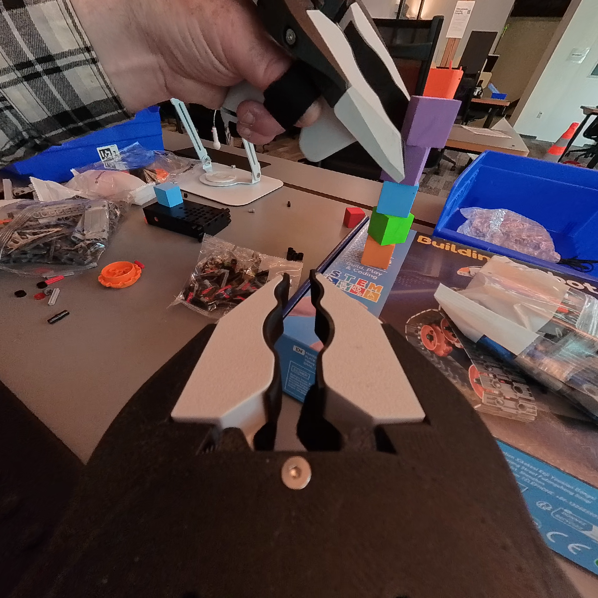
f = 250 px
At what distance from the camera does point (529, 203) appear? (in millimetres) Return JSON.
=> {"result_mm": 460}
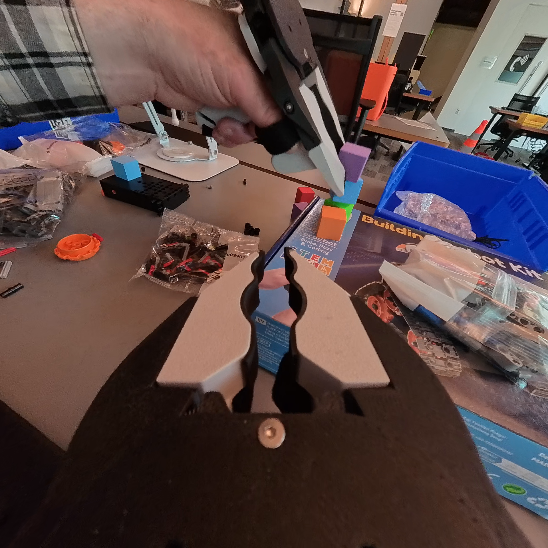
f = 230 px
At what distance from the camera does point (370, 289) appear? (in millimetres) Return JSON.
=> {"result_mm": 197}
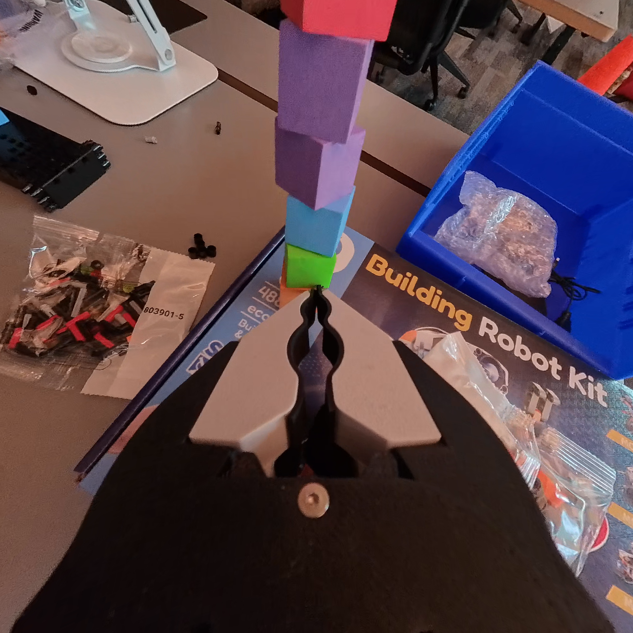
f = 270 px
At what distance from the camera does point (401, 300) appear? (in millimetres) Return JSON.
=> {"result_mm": 196}
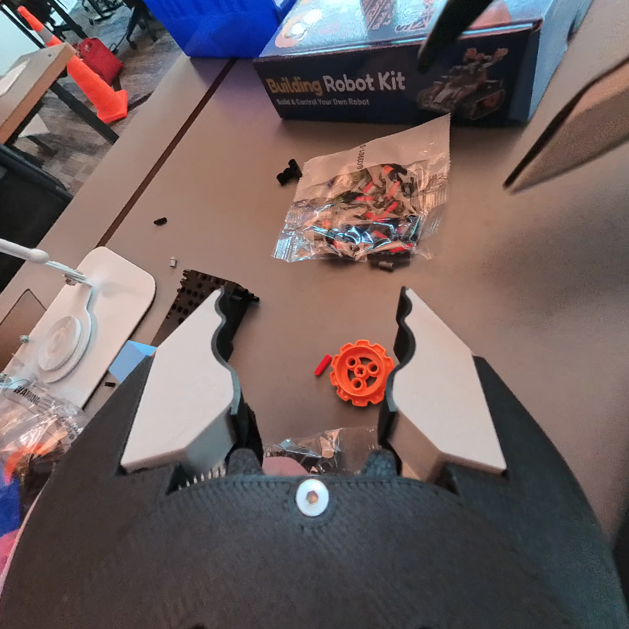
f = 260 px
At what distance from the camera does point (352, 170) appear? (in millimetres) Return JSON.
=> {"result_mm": 220}
